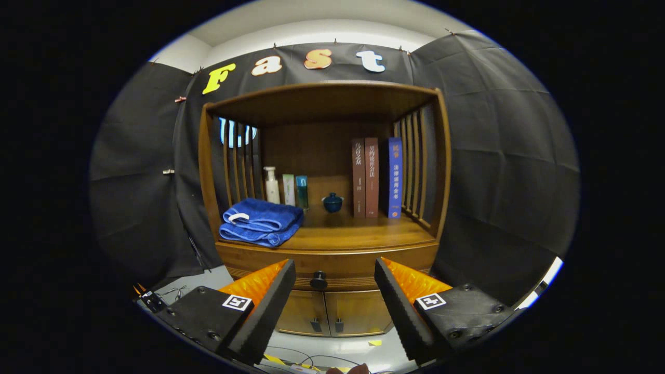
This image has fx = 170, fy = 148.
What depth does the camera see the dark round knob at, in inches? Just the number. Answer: 11.5
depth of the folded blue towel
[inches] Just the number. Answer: 14.4
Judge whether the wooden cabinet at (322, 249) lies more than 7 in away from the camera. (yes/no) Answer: yes
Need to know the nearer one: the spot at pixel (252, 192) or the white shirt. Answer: no white shirt visible
